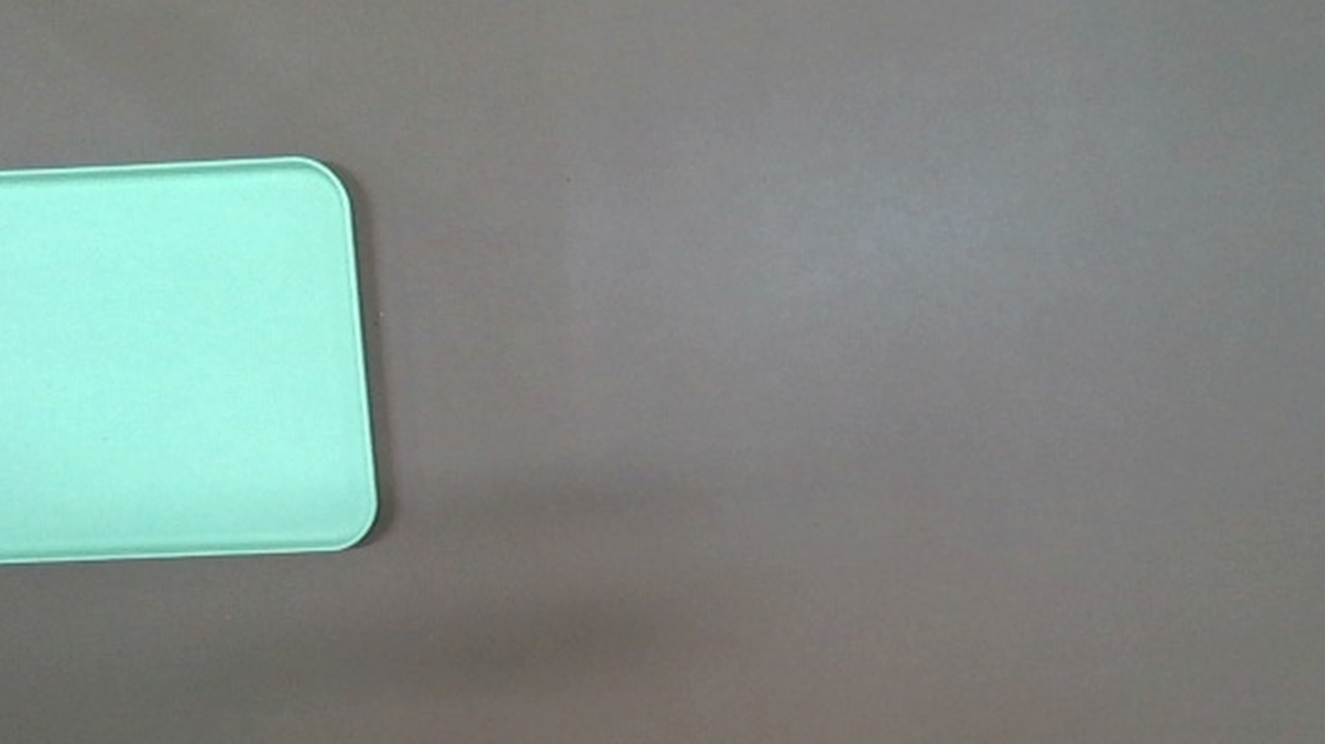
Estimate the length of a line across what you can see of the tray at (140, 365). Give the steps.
True size ~ 26.8 cm
Opposite edges: (128, 166), (144, 555)
Apparent size = sqrt((144 - 128)**2 + (555 - 166)**2) = 389 px
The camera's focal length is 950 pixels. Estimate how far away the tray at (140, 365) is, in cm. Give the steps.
Distance = focal length * true size / apparent size = 950 * 26.8 / 389 = 65.4 cm
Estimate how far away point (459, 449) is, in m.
0.66
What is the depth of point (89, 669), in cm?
69.0
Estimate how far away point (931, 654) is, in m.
0.67
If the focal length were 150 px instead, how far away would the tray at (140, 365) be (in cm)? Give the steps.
Distance = focal length * true size / apparent size = 150 * 26.8 / 389 = 10.3 cm
